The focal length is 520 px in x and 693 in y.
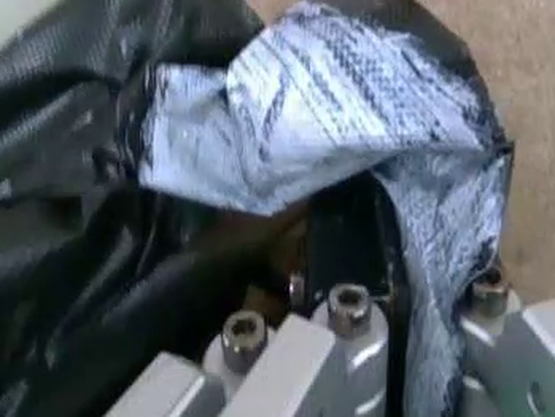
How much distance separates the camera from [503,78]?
0.341m

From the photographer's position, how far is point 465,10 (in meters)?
0.364

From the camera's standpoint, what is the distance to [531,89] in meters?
0.331

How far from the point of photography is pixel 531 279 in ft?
0.998
